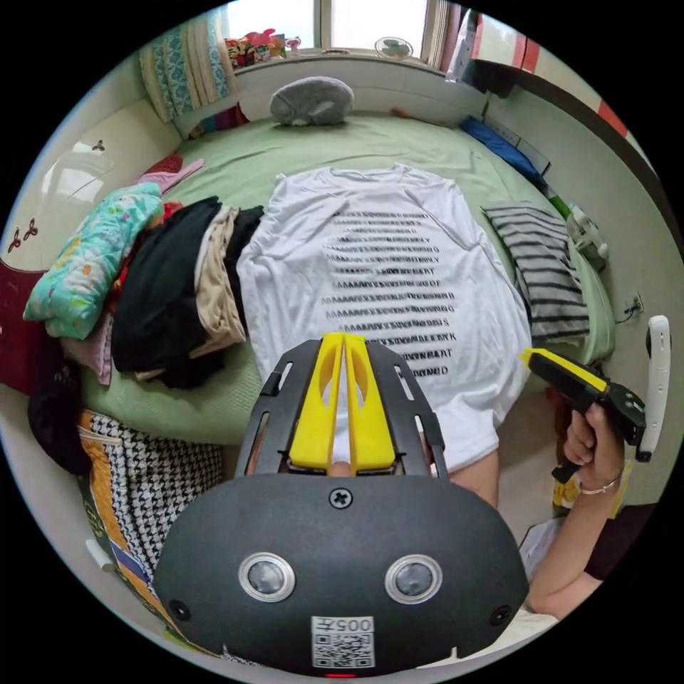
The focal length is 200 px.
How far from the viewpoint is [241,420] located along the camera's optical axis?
0.32 m

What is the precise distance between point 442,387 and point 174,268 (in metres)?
0.52

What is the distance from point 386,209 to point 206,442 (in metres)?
0.69

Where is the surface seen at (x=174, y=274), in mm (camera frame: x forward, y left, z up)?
(250, 288, 122)

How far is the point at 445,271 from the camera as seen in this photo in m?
0.38

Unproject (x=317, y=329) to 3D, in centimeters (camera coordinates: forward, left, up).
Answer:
(35.0, 4.9, 3.2)

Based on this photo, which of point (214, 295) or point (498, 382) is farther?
point (498, 382)

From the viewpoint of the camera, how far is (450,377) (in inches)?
13.11

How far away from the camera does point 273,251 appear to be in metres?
0.35

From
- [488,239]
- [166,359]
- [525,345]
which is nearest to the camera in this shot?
[166,359]

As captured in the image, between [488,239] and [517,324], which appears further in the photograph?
[488,239]

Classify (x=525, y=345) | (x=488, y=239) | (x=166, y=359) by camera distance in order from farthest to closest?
(x=488, y=239) → (x=525, y=345) → (x=166, y=359)

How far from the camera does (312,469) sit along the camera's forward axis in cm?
6.2

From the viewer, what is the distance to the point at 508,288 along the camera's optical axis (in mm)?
363

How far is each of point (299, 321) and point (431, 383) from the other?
258mm

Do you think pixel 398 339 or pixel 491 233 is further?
pixel 491 233

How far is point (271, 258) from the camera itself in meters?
0.35

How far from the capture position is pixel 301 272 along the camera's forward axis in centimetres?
35.8

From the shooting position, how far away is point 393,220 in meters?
0.42

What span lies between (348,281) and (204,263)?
0.868 ft

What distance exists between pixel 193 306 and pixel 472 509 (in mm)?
369

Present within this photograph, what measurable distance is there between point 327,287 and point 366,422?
323 millimetres

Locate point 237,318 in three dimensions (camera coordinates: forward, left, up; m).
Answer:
(0.310, 0.182, 0.049)
